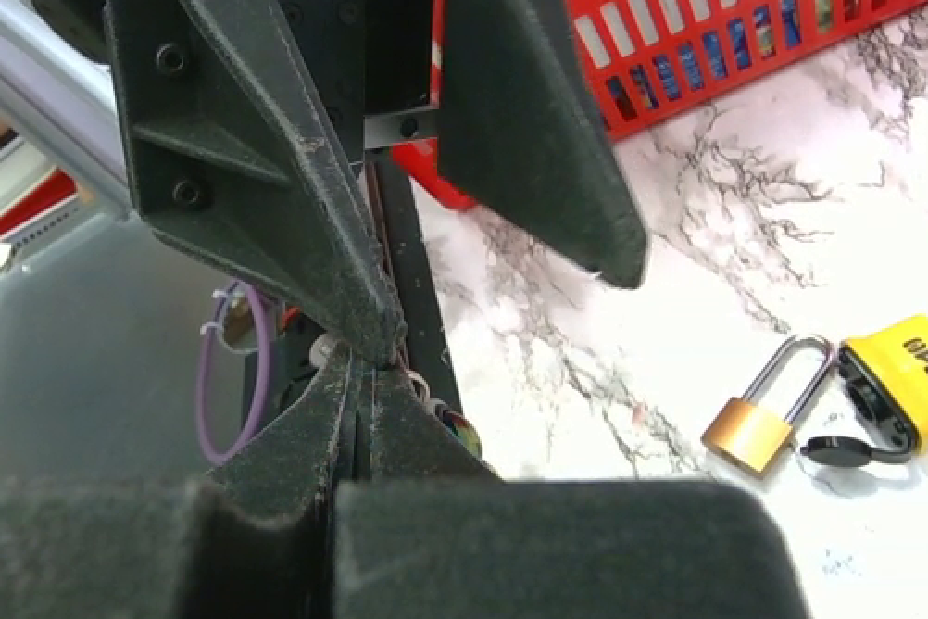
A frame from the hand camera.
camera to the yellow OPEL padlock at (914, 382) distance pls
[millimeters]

About 282 millimeters

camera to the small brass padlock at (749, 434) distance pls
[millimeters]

About 318 millimeters

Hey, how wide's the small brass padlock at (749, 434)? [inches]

About 1 inch

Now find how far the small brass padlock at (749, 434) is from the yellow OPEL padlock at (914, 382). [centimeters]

About 7 centimeters

